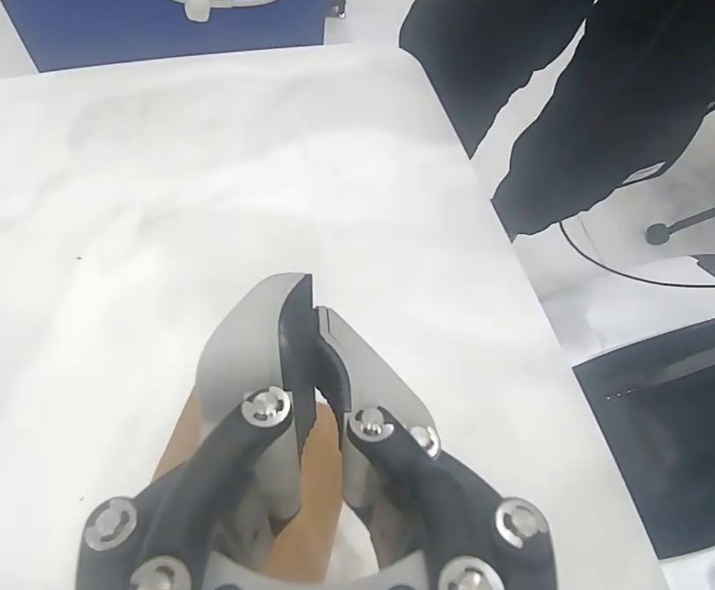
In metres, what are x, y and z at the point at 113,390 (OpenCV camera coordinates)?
(-0.160, 0.063, 0.258)

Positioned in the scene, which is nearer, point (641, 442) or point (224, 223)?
point (224, 223)

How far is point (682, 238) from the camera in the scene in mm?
1326

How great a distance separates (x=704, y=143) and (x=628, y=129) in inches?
53.88

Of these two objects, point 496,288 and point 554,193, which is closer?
point 496,288

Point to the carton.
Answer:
(313,483)

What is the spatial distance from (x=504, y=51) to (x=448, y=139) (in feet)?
0.948

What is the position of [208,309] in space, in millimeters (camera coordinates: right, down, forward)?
(-108, 10, 295)

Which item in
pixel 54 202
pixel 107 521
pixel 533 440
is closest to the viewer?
pixel 107 521

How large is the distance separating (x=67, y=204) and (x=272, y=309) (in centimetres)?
30.6

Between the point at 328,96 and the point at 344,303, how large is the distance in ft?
0.744

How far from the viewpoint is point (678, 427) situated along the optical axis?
659 millimetres

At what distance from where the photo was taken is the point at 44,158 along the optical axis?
0.338 metres

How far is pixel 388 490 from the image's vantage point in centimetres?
7.7

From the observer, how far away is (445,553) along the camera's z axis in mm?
65

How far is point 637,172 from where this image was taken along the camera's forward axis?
0.658 metres

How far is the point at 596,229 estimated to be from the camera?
1.308 m

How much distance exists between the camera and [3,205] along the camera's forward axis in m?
0.311
